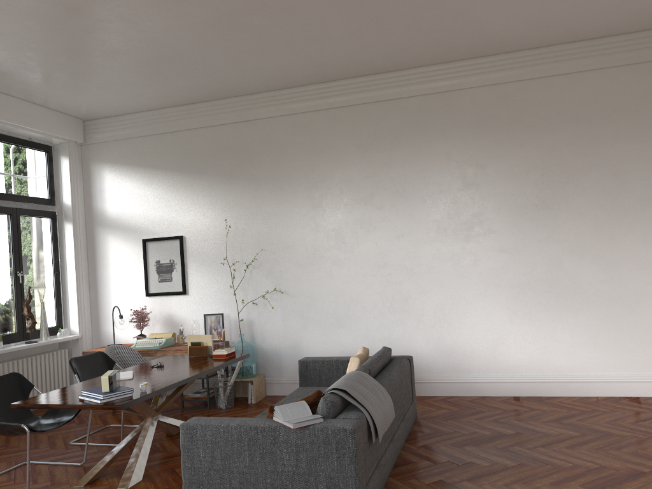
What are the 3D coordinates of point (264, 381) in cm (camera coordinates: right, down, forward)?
(-80, 163, 735)

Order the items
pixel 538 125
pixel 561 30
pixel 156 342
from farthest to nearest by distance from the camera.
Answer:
pixel 156 342
pixel 538 125
pixel 561 30

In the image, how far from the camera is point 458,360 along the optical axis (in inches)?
266

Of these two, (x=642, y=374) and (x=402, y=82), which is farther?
(x=402, y=82)

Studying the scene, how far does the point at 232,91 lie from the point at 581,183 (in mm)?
4405

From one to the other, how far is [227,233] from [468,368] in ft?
11.4

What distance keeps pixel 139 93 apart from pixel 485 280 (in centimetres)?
489

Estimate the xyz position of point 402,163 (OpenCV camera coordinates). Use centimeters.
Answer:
(94, -115, 695)

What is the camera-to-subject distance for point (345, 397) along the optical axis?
3.87 meters

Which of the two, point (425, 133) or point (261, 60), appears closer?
point (261, 60)

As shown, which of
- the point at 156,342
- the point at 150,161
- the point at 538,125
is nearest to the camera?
the point at 538,125

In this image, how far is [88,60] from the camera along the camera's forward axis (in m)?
5.99

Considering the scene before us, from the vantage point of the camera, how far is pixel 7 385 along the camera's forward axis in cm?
505

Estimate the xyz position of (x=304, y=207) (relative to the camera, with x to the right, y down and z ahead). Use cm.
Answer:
(-28, -63, 731)

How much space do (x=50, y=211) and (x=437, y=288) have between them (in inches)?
216

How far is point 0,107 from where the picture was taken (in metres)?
6.79

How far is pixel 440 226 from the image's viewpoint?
22.4 ft

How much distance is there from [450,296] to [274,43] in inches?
138

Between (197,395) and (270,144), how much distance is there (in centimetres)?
335

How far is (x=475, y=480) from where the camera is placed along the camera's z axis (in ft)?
13.7

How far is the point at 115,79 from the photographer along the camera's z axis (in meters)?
6.61

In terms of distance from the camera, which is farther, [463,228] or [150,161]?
[150,161]

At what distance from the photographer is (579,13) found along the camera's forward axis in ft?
18.4
